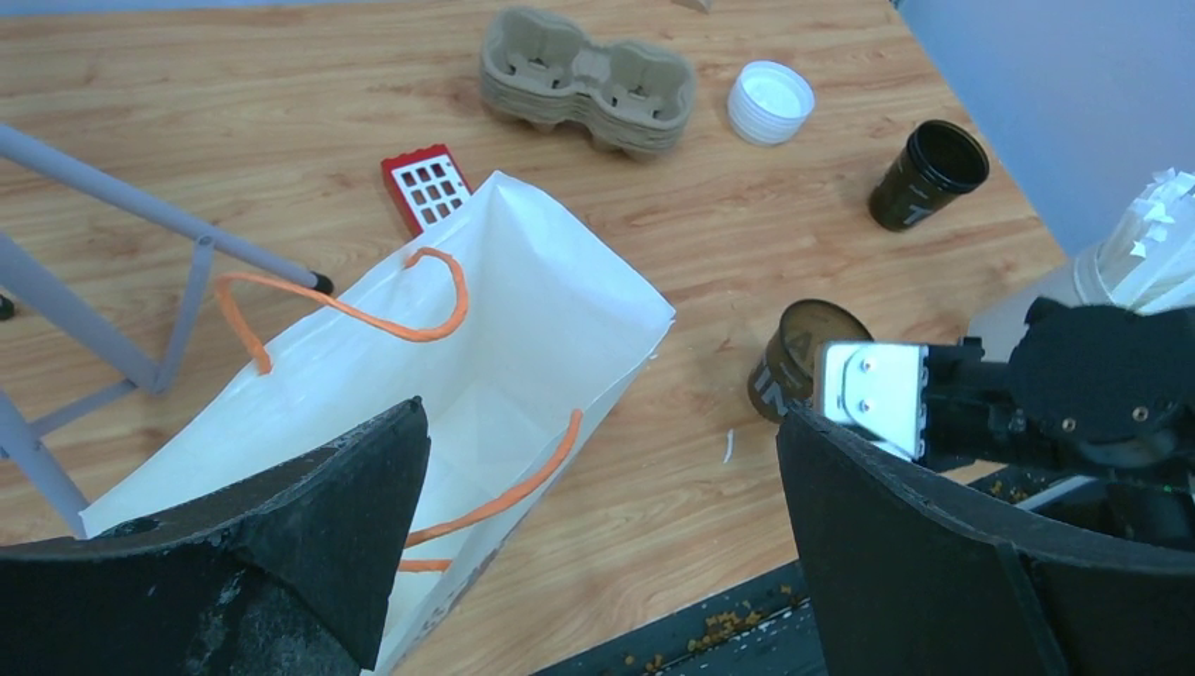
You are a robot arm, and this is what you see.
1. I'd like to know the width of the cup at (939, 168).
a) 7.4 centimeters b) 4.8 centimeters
a
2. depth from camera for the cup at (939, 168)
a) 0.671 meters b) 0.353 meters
a
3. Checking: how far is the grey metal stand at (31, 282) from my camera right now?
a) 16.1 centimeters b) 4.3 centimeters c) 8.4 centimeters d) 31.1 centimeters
d
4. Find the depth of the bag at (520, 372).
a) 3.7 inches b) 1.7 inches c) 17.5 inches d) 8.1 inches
c
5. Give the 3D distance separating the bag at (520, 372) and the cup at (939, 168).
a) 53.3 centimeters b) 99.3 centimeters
a
